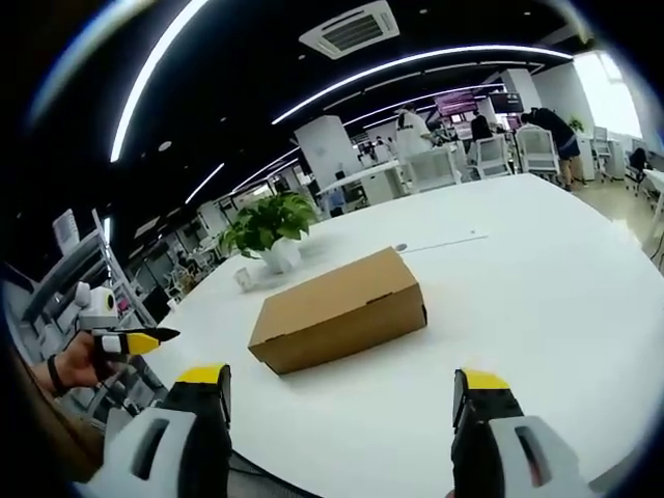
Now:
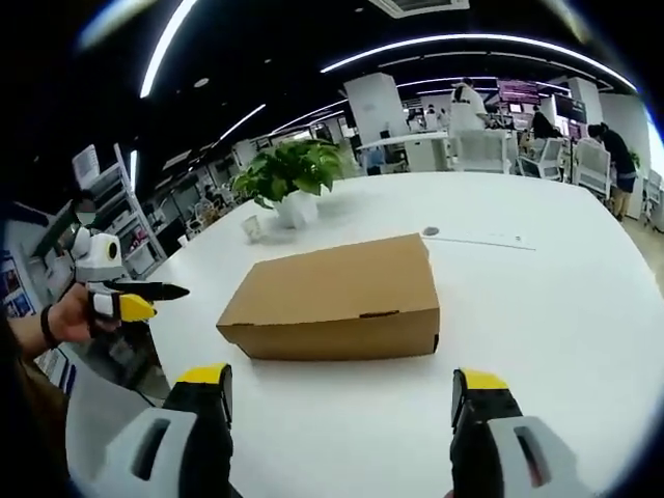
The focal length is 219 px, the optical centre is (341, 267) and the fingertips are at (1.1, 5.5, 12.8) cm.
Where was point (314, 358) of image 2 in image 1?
[333, 357]
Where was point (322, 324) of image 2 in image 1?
[337, 319]
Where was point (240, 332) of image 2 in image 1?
[267, 349]
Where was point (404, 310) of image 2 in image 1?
[395, 291]
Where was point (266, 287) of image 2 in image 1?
[280, 311]
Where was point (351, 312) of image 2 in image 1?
[358, 304]
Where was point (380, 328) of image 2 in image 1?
[380, 312]
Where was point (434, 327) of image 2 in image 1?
[419, 299]
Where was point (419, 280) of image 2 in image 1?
[399, 272]
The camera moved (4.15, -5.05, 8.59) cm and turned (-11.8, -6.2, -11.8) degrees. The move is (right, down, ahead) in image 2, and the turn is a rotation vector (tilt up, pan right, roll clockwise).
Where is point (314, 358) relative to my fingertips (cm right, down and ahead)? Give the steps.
Match in image 1: (333, 357)
Lens distortion: small
With the camera's turn undone = (333, 357) rotated by (11.8, 6.2, 11.8) degrees = (344, 307)
Shift in y = 307 − 358 = -51 px
Pixels from centre = 307 − 267 = 40 px
Depth = (focal length × move down − pixels from centre × move ahead) / shift = (219 × (-5.05) − 40 × 8.59) / (-51) = (-1105.95 − 343.6) / (-51) = -1449.55 / (-51) = 28.4 cm
Right of the camera ≈ -3.7 cm
Down from the camera ≈ 12.6 cm
From the fingertips = (right, down, depth) − fingertips = (-3.7, 12.6, 28.4) − (1.1, 5.5, 12.8) = (-4.8, 7.1, 15.6) cm
If I closed now, would that point be between the fingertips? no
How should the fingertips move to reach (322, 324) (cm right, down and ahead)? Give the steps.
Match in image 1: (337, 319)
Lens distortion: small
With the camera's turn undone = (337, 319) rotated by (11.8, 6.2, 11.8) degrees = (355, 274)
Shift in y = 274 − 324 = -50 px
Pixels from centre = 274 − 267 = 7 px
Depth = (focal length × move down − pixels from centre × move ahead) / shift = (219 × (-5.05) − 7 × 8.59) / (-50) = (-1105.95 − 60.13) / (-50) = -1166.08 / (-50) = 23.3 cm
Right of the camera = (x − centre x) × depth / focal length = (322 − 341) × 23.3 / 219 = -2.0 cm
Down from the camera = (y − centre y) × depth / focal length = (324 − 267) × 23.3 / 219 = 6.1 cm
From the fingertips = (right, down, depth) − fingertips = (-2.0, 6.1, 23.3) − (1.1, 5.5, 12.8) = (-3.1, 0.6, 10.5) cm
If I closed now, would that point be between the fingertips? no
